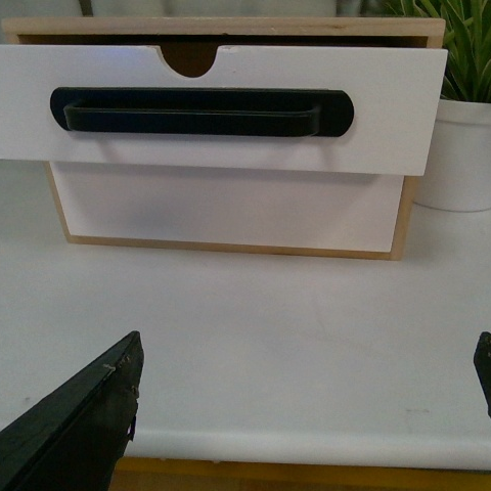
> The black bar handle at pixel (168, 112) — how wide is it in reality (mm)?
29 millimeters wide.
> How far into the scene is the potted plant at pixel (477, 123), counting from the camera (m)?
Around 0.424 meters.
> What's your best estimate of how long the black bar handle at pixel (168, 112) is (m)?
Probably 0.217 meters.
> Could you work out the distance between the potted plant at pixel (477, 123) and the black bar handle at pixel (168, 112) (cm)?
32.7 centimeters
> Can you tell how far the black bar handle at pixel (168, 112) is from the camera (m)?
About 0.271 meters from the camera.
